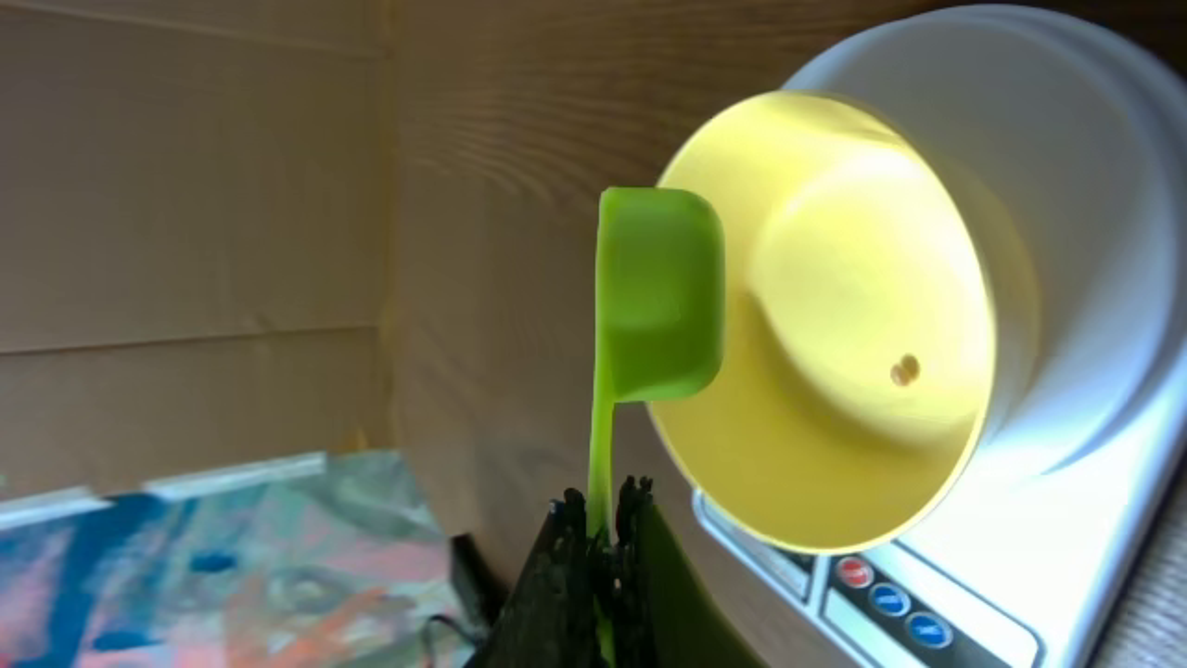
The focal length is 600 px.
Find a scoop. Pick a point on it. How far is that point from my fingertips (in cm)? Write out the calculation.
Where the fingertips would meet: at (586, 552), depth ≈ 9.5 cm
Scoop: at (661, 256), depth ≈ 10.8 cm
Forward = object depth - fingertip depth = 10.8 - 9.5 = 1.3 cm
Right of the fingertips ≈ 1.3 cm
Down from the fingertips ≈ -4.8 cm
Distance = sqrt(forward^2 + right^2 + down^2) = sqrt(1.3^2 + 1.3^2 + (-4.8)^2) = 5.1 cm
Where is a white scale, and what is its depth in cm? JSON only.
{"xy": [1021, 93], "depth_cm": 14.2}
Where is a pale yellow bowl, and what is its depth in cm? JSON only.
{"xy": [829, 429], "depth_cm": 18.9}
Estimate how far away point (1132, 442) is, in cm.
14.1
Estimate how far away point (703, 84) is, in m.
0.288
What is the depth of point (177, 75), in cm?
68.5
